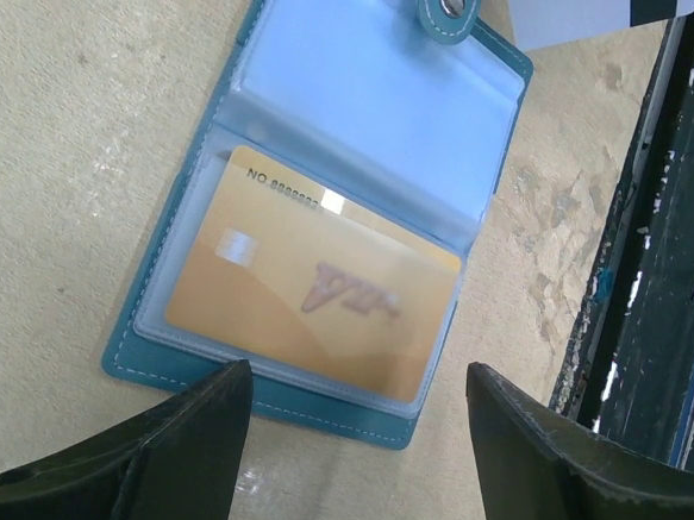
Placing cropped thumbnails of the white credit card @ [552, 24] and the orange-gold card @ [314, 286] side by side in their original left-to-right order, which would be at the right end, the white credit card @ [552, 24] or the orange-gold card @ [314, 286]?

the white credit card

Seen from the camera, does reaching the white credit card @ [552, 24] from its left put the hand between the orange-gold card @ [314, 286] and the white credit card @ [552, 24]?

yes

